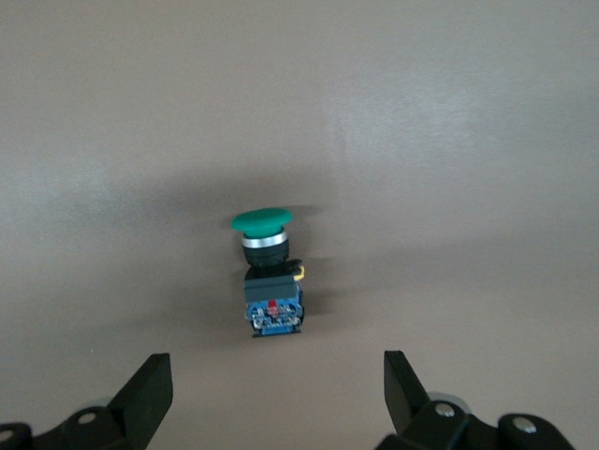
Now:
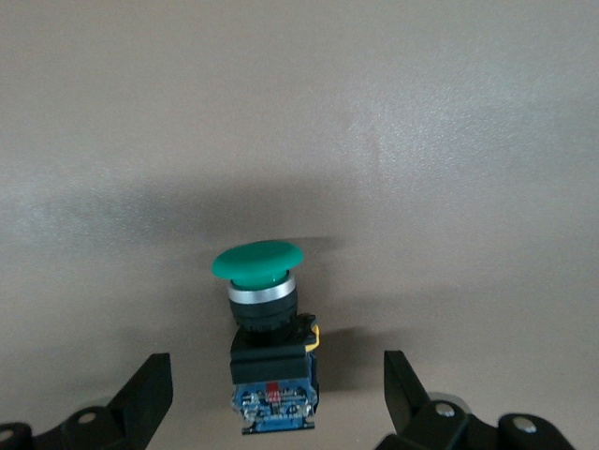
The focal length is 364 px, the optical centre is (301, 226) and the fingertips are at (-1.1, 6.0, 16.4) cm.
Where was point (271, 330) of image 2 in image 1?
[271, 266]
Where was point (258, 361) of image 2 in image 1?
[262, 287]
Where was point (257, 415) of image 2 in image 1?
[262, 324]
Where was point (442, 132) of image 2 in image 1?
[389, 131]
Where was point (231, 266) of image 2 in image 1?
[245, 222]
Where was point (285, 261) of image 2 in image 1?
[281, 219]
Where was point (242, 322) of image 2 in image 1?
[252, 260]
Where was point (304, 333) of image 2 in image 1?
[293, 269]
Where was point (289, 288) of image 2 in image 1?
[283, 238]
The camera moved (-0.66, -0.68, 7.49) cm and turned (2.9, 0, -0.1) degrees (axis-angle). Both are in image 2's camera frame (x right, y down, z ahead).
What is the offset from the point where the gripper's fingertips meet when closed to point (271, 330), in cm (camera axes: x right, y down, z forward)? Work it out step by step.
Same point in image 1: (271, 266)
Lens distortion: small
With the camera's turn undone = (271, 266) rotated by (-2.9, 0, 0.1) degrees = (271, 285)
Shift in y = 285 - 330 = -45 px
Pixels from centre = 285 - 226 = 59 px
Depth = (focal length · move down - pixels from centre · move ahead) / shift = (364 · (-0.68) - 59 · 7.49) / (-45) = (-247.52 - 441.91) / (-45) = -689.43 / (-45) = 15.3 cm
Right of the camera = (x - centre x) · depth / focal length = (271 - 301) · 15.3 / 364 = -1.3 cm
Down from the camera = (y - centre y) · depth / focal length = (330 - 226) · 15.3 / 364 = 4.4 cm
From the fingertips = (right, down, depth) - fingertips = (-1.3, 4.4, 15.3) - (-1.1, 6.0, 16.4) = (-0.2, -1.6, -1.1) cm
Is that point where the fingertips would close? maybe
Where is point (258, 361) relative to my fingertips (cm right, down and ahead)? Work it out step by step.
Same point in image 1: (262, 287)
Lens distortion: small
With the camera's turn undone = (262, 287) rotated by (-2.9, 0, 0.1) degrees = (261, 306)
Shift in y = 306 - 361 = -55 px
Pixels from centre = 306 - 226 = 80 px
Depth = (focal length · move down - pixels from centre · move ahead) / shift = (364 · (-0.68) - 80 · 7.49) / (-55) = (-247.52 - 599.2) / (-55) = -846.72 / (-55) = 15.4 cm
Right of the camera = (x - centre x) · depth / focal length = (258 - 301) · 15.4 / 364 = -1.8 cm
Down from the camera = (y - centre y) · depth / focal length = (361 - 226) · 15.4 / 364 = 5.7 cm
From the fingertips = (right, down, depth) - fingertips = (-1.8, 5.7, 15.4) - (-1.1, 6.0, 16.4) = (-0.7, -0.3, -1.0) cm
Is that point where the fingertips would close? yes
